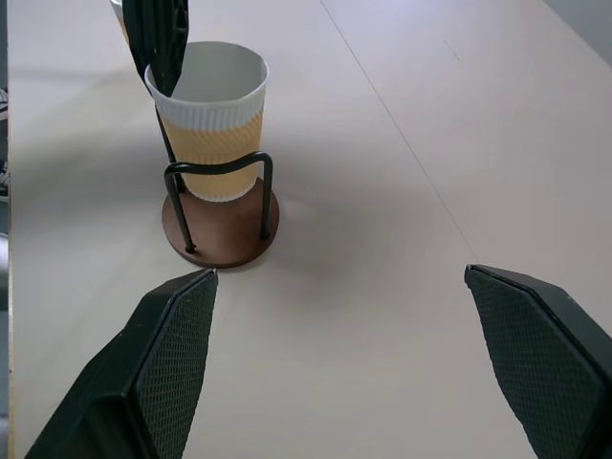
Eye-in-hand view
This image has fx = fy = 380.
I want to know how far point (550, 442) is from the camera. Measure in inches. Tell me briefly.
That's 2.7 inches.
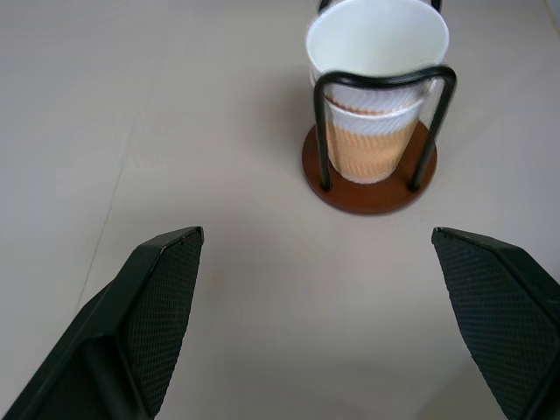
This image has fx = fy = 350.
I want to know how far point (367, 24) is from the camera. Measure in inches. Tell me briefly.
That's 8.1 inches.
